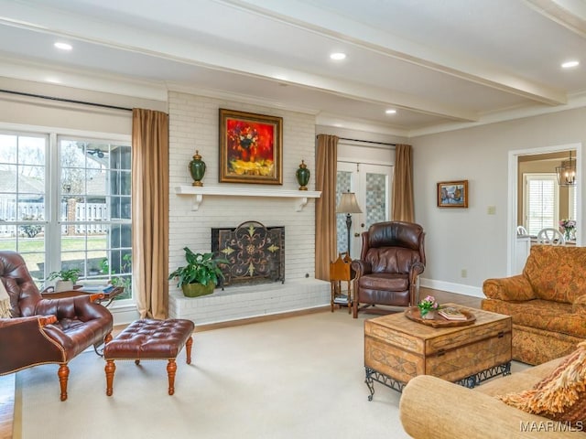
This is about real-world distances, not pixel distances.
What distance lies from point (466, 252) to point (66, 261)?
5.40m

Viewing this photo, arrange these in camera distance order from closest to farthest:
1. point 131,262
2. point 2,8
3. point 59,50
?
point 2,8, point 59,50, point 131,262

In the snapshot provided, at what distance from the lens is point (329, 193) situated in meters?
5.89

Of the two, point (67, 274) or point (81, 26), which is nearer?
point (81, 26)

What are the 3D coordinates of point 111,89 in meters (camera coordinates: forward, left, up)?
(4.35, 1.95, 1.40)

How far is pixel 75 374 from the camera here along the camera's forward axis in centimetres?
309

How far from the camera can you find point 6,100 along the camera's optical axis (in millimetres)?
3889

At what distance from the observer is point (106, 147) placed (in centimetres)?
448

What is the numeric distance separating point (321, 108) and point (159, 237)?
2.80 m

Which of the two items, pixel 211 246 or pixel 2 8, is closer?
pixel 2 8

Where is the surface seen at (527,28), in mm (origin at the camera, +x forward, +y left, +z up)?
(3205, -1854, 1507)

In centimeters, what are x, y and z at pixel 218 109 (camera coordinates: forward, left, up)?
(493, 91, 134)

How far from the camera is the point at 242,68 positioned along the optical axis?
3814 mm

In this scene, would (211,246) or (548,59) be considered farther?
(211,246)

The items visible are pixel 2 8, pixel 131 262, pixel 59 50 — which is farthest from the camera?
pixel 131 262

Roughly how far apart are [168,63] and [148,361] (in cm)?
274

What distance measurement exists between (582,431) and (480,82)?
148 inches

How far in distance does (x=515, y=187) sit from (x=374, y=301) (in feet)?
9.01

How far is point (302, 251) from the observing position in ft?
18.5

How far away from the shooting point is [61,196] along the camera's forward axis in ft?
14.0

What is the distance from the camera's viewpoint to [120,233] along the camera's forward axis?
15.0 ft

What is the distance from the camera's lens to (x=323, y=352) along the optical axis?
359cm

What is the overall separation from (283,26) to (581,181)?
4147mm
